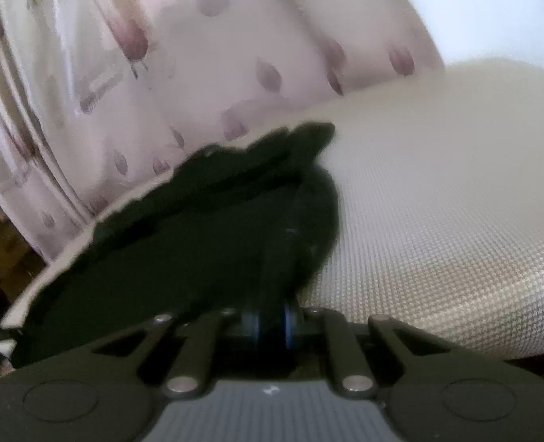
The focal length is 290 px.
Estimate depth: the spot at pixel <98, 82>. I'd say 674 millimetres.
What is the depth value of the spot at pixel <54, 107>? About 680 millimetres.
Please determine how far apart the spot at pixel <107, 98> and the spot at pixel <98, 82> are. Estimated: 58 millimetres.
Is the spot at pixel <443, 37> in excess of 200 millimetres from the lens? Yes.
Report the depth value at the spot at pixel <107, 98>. About 702 millimetres from the camera.
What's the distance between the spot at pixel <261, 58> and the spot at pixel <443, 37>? The distance is about 416 millimetres.
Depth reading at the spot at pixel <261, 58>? 601 millimetres or so.
